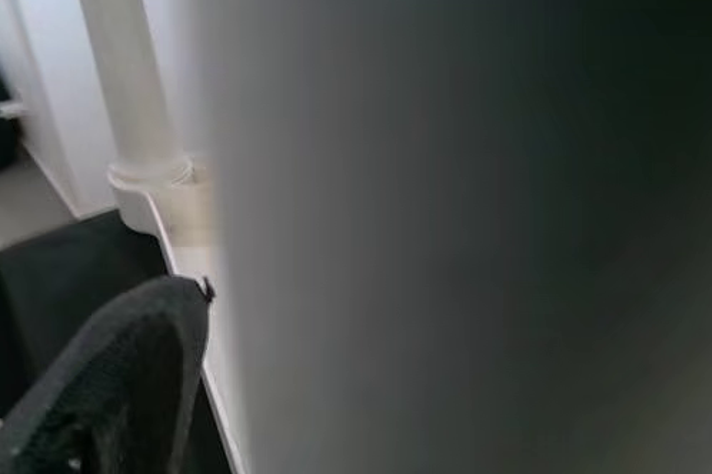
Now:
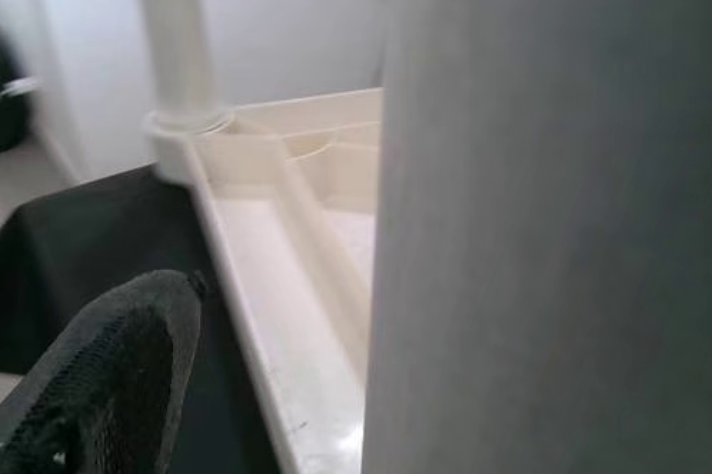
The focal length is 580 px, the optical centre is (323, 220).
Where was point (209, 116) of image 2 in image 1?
[167, 167]
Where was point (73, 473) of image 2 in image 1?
on the gripper
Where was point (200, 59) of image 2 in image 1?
[158, 114]
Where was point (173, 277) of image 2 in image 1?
on the gripper
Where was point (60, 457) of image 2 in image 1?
on the gripper
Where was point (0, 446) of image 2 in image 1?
on the gripper
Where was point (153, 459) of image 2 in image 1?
on the gripper
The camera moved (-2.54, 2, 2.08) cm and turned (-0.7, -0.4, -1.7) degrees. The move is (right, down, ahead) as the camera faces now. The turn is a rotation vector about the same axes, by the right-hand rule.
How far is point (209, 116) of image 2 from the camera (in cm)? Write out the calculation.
Match in image 1: (167, 167)
Lens distortion: small
Corrected for the turn = (167, 167) rotated by (0.7, 0.4, 1.7) degrees = (173, 155)
Parallax in y = 155 - 116 = 39 px
Pixels from centre = 155 - 220 = -65 px
Depth = (focal length × move down - pixels from centre × move ahead) / parallax = (580 × 2 - (-65) × 2.08) / 39 = (1160 - (-135.2)) / 39 = 1295.2 / 39 = 33.2 cm
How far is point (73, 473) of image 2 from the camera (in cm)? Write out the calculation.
Match in image 1: it moves with the camera, so can't triangulate
Estimated depth ≈ 6.2 cm
